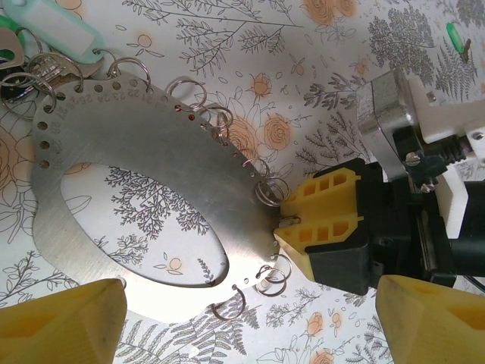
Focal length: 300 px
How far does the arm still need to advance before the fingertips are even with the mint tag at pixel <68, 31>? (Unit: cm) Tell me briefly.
It's 11.0 cm.

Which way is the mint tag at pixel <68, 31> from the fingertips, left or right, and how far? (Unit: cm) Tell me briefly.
Maybe 9.9 cm left.

